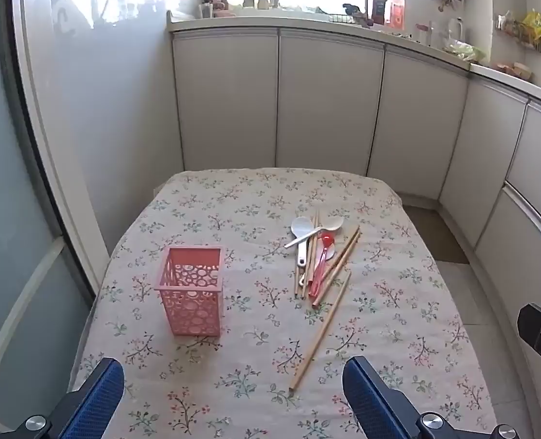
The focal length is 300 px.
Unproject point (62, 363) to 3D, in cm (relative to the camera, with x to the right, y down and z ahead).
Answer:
(-29.9, 19.6, 31.4)

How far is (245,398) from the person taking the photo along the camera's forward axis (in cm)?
30.6

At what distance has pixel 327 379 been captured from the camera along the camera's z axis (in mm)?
335

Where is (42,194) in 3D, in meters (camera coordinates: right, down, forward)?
(-0.286, -0.048, 0.301)

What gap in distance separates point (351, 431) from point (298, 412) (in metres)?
0.070

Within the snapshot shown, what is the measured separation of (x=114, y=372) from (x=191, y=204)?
58.6 cm

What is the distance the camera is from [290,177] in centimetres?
77.0

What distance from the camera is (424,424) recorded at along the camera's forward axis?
6.2cm

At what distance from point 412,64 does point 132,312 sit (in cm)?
125.8

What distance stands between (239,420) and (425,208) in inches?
54.87

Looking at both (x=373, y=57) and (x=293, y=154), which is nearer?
(x=373, y=57)

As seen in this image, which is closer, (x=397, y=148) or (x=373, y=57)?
(x=373, y=57)

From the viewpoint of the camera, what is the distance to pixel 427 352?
1.218ft

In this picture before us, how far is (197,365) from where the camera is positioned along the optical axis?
0.335 metres

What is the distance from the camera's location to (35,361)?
25.5cm

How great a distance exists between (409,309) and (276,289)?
0.225 metres

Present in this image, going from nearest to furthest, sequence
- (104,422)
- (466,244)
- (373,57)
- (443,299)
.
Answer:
(104,422) → (443,299) → (373,57) → (466,244)

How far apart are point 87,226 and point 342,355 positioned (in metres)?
0.418

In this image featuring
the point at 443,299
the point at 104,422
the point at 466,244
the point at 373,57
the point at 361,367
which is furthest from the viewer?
the point at 466,244

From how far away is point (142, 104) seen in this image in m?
0.819

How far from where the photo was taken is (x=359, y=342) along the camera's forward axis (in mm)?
384

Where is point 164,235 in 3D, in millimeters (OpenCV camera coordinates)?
(-204, 27, 552)

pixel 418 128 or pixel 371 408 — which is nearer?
pixel 371 408
